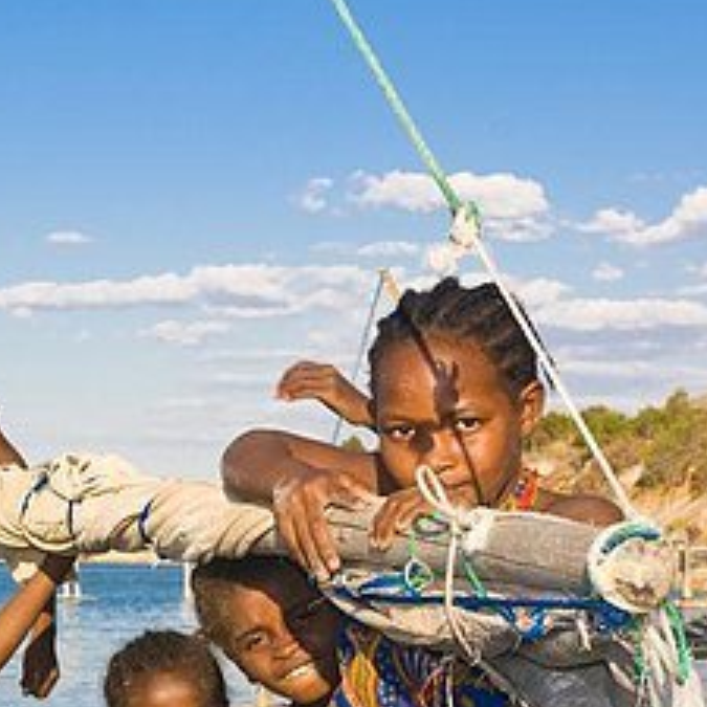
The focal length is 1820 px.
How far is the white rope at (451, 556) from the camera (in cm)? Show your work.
Edge pixels: (431, 468), (468, 657)
True size ≈ 32.4 cm
Size in the image = √((468 − 431)² + (657 − 468)²) = 193 px
Depth = focal length × true size / size in the image = 1820 × 32.4 / 193 = 305.5 cm
